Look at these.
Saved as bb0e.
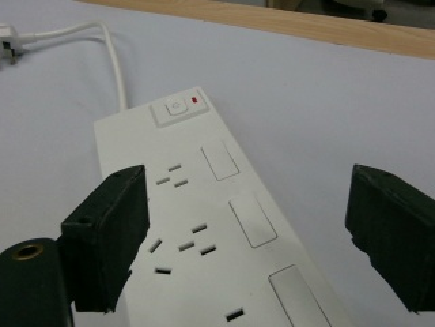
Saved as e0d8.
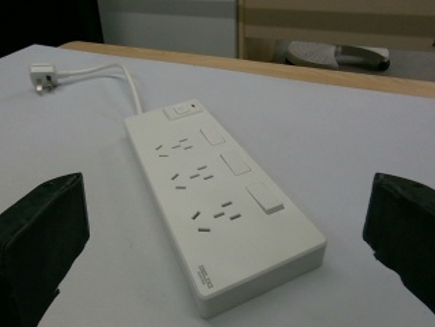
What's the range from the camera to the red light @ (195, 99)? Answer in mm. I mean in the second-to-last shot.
211
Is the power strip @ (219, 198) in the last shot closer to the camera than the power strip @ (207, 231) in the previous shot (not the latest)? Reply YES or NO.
NO
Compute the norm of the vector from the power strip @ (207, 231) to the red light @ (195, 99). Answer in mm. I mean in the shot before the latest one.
102
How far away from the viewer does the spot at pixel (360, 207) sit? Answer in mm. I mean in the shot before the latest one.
90
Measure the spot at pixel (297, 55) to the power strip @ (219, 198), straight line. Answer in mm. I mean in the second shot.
1733
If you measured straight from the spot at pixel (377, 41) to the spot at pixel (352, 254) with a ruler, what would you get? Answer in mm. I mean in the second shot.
1299
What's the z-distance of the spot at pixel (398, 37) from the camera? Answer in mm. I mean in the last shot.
1199
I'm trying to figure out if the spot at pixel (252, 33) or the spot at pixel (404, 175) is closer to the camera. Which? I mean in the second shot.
spot at pixel (404, 175)
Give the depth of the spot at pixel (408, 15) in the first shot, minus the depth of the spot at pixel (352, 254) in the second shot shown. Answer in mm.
1259
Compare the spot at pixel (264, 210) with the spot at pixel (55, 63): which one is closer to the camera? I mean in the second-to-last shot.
spot at pixel (264, 210)
